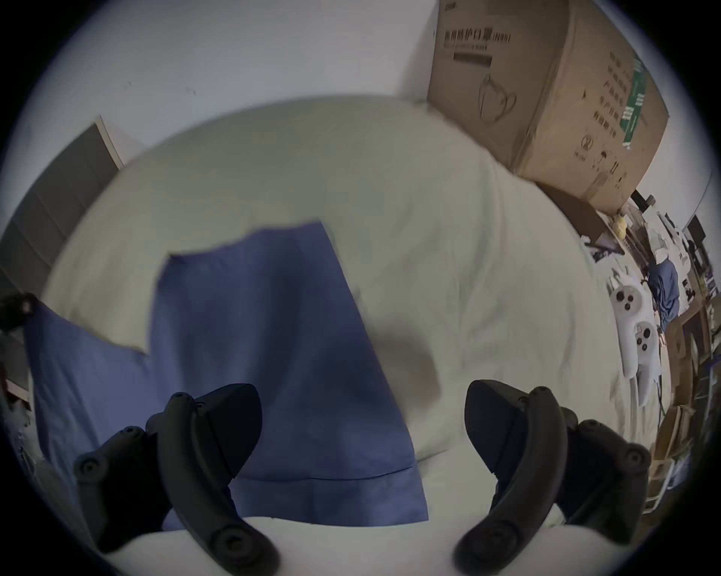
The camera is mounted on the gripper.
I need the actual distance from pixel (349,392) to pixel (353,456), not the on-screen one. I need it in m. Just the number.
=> 0.040
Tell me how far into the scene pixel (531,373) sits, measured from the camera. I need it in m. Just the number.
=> 0.123
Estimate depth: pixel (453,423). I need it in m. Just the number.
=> 0.109
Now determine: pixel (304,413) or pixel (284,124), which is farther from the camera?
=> pixel (284,124)
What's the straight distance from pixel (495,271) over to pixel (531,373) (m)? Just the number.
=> 0.094
